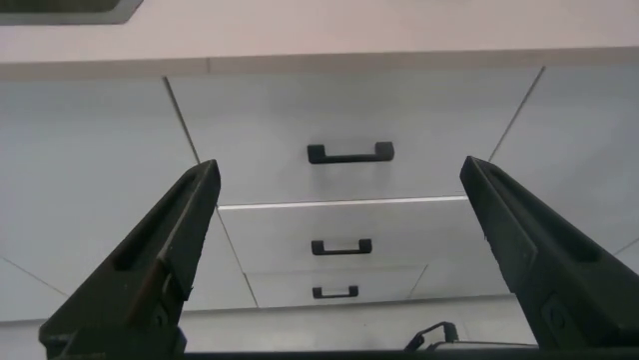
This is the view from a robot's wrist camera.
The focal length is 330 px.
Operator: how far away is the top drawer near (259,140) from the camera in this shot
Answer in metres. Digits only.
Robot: 0.352
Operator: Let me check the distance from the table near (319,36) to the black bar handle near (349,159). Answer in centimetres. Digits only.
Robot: 13.5
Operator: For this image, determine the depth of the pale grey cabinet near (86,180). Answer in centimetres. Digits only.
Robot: 38.1
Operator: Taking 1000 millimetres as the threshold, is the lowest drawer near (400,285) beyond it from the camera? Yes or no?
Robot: No.
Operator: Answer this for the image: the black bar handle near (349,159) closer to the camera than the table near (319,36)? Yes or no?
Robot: No.
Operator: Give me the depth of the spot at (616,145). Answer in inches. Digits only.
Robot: 15.6
